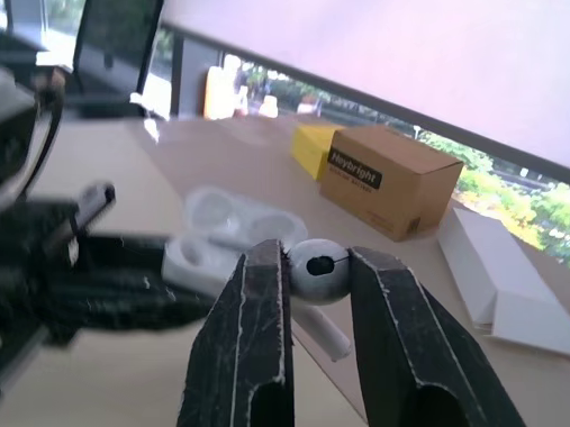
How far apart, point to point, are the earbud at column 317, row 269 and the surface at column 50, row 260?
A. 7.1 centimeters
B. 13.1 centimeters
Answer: B.
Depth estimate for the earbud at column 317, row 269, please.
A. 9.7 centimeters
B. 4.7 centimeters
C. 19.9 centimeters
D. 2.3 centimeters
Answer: A.
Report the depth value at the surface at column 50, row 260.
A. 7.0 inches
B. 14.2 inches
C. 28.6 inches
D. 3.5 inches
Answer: A.
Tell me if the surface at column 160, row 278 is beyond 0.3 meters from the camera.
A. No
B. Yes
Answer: A.
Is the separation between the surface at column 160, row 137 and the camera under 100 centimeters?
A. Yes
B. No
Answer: A.
